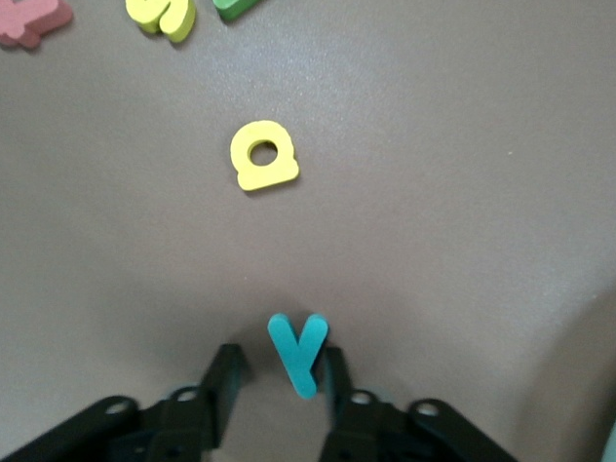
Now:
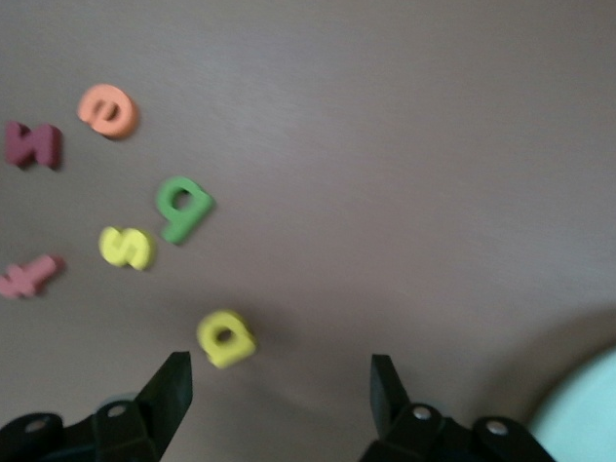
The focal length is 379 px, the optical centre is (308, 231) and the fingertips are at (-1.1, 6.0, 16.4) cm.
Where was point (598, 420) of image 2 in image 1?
out of view
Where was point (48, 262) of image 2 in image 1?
[52, 2]
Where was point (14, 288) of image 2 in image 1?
out of view
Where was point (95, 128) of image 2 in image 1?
out of view
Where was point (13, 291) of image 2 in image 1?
out of view
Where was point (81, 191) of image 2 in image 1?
out of view
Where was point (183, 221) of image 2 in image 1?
out of view
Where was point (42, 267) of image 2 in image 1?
[42, 6]
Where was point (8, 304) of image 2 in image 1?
out of view
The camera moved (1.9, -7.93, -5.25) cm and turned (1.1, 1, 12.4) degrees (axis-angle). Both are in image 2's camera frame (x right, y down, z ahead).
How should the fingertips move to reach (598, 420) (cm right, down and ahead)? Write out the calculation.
Match in image 1: out of view, so can't triangulate
Depth by eye ≈ 19.8 cm
Right of the camera ≈ 15.4 cm
Down from the camera ≈ 10.0 cm
Offset = (right, down, depth) - fingertips = (15.4, 10.0, 19.8) - (-1.1, 6.0, 16.4) = (16.5, 4.0, 3.4) cm
Would the fingertips close on that exact spot? no
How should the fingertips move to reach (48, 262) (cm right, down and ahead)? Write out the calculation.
Match in image 1: (52, 2)
Lens distortion: small
Without the rotation = (52, 2) rotated by (-1.1, -1, -12.4) degrees = (2, 70)
Disparity in y = 70 - 262 = -192 px
Pixels from centre = 70 - 231 = -161 px
Depth = (focal length · move down - pixels from centre · move ahead) / disparity = (379 · (-7.93) - (-161) · (-5.25)) / (-192) = (-3005.47 - 845.25) / (-192) = -3850.72 / (-192) = 20.1 cm
Right of the camera ≈ -14.0 cm
Down from the camera ≈ 1.7 cm
Offset = (right, down, depth) - fingertips = (-14.0, 1.7, 20.1) - (-1.1, 6.0, 16.4) = (-12.9, -4.3, 3.7) cm
Would the fingertips close on that exact spot? no
